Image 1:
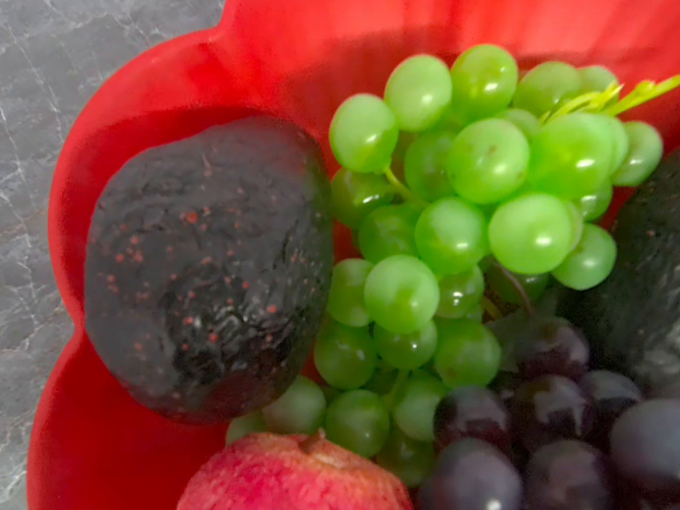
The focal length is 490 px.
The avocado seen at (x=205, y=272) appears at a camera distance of 9.1 centimetres.
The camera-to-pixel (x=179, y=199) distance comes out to 9.8 centimetres.
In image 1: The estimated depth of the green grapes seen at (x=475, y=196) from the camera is 12.4 centimetres.
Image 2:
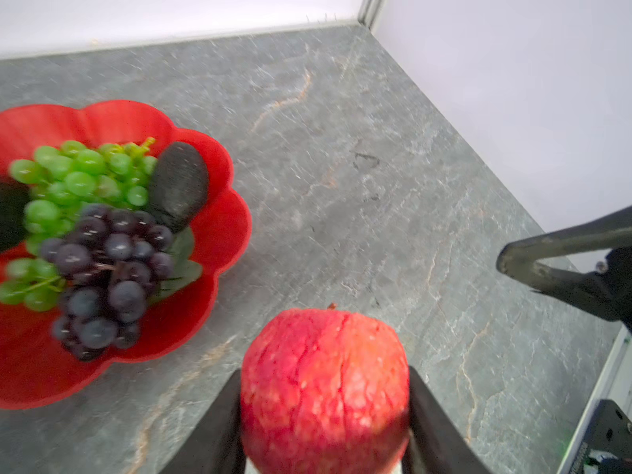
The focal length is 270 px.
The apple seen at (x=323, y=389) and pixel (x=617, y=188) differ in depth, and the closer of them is the apple seen at (x=323, y=389).
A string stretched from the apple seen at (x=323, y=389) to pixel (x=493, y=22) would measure 57.3 centimetres.
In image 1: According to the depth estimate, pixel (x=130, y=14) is 19.7 centimetres from the camera.
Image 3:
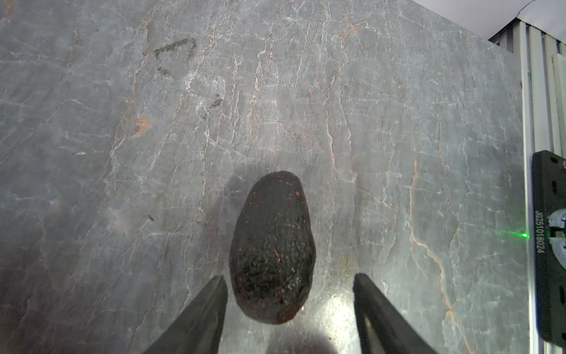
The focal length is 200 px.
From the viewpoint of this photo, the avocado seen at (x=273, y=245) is 10.3 centimetres away.
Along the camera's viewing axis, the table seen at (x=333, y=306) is 16.1 centimetres out.
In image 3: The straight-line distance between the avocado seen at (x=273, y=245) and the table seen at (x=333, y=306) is 9.9 centimetres.
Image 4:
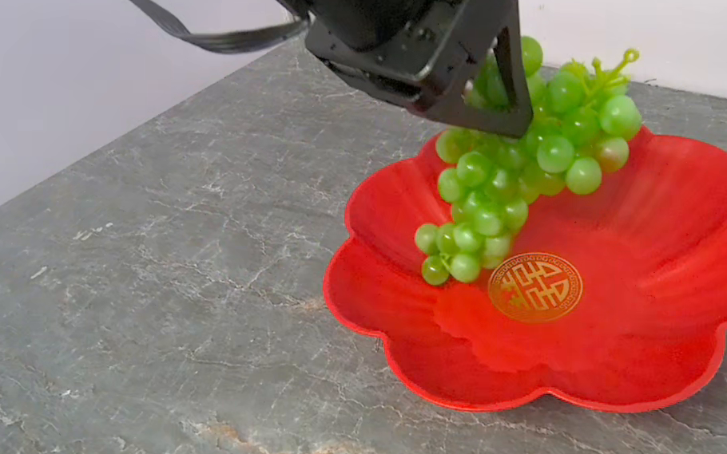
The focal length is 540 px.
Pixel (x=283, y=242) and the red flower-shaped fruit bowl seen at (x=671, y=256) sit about 28.2 centimetres from each other.
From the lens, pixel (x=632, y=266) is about 32.9 centimetres away.
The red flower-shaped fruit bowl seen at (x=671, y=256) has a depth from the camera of 31.4 centimetres.
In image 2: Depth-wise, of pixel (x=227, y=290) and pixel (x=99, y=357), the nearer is pixel (x=99, y=357).
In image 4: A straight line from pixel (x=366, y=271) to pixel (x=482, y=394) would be 11.0 centimetres long.
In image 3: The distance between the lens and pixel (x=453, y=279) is 18.4 centimetres.
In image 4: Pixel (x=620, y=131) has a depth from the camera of 25.5 centimetres.
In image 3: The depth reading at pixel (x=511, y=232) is 20.8 centimetres.
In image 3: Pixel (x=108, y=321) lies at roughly 13.5 centimetres from the camera.
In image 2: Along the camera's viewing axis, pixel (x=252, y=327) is 26.9 centimetres out.
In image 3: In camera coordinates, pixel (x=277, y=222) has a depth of 11.0 centimetres.
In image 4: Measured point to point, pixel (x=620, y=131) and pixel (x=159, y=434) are 30.2 centimetres apart.
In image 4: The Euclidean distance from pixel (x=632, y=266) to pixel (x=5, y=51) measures 63.6 centimetres.
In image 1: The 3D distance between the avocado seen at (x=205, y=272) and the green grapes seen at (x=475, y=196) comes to 6.8 centimetres.
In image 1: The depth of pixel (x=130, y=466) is 12.9 centimetres.
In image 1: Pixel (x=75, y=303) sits 12.0 centimetres from the camera.
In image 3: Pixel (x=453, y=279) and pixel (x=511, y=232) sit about 9.1 centimetres from each other.
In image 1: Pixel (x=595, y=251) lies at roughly 15.2 centimetres from the camera.
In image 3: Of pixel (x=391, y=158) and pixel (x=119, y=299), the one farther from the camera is pixel (x=391, y=158).
